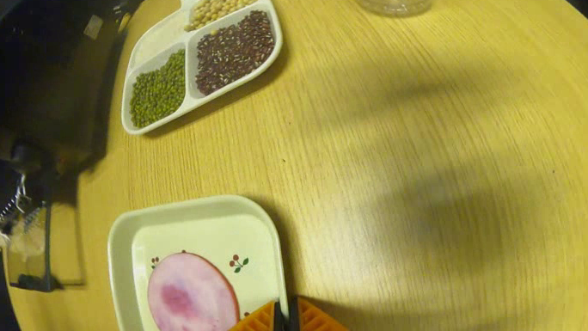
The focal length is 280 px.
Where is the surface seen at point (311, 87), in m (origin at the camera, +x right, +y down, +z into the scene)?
(0.011, -0.055, 0.163)

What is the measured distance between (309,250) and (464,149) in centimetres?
10.3

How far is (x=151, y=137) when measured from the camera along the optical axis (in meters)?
0.205

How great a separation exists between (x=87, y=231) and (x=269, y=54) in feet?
0.850

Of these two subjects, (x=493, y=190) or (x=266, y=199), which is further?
(x=266, y=199)

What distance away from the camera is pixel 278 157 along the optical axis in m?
0.159

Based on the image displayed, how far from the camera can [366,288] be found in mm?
123

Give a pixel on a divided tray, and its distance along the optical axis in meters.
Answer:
(199, 55), 0.192 meters

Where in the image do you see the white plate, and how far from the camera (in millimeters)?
(255, 235), 150 millimeters

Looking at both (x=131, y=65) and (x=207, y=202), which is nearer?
(x=207, y=202)

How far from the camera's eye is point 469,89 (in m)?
0.130

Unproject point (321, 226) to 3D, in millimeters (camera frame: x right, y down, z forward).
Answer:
(15, 36, 140)

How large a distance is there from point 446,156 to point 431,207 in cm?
3.1

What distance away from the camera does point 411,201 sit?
0.419 feet

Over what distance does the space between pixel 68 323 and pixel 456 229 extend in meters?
0.454

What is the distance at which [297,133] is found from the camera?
15.9cm

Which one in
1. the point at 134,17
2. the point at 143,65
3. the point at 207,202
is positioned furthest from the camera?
the point at 134,17

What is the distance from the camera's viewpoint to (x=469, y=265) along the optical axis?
0.354 ft

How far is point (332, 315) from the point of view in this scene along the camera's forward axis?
12.5 cm
